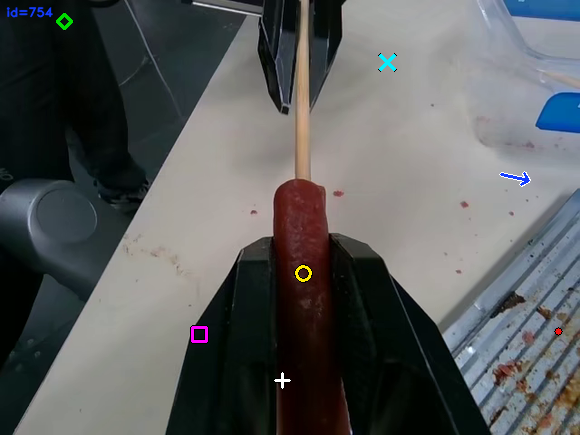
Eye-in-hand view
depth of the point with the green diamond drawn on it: 615 mm
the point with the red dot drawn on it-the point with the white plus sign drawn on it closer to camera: The point with the white plus sign drawn on it
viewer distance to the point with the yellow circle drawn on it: 84 mm
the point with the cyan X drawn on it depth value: 300 mm
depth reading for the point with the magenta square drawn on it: 64 mm
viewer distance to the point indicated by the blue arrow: 232 mm
